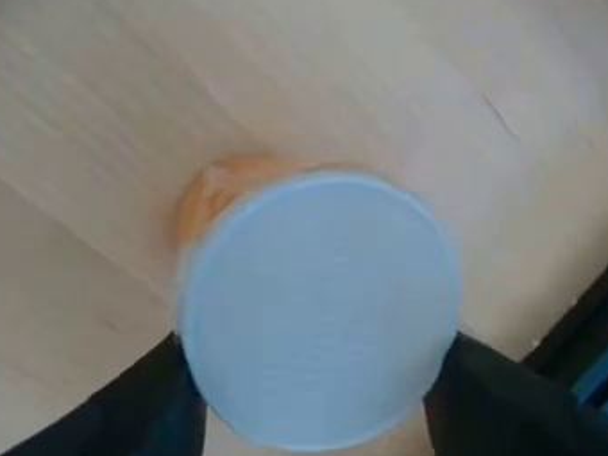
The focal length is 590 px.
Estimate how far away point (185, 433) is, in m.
0.08
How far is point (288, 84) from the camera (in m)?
0.14
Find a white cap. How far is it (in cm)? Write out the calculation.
Position in the image: (320, 292)
Edge pixels: (186, 356), (456, 266)
Apparent size = sqrt((456 - 186)^2 + (356 - 266)^2) = 285 px
True size ≈ 4.2 cm
Distance = focal length * true size / apparent size = 590 * 4.2 / 285 = 8.7 cm
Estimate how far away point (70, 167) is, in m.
0.14
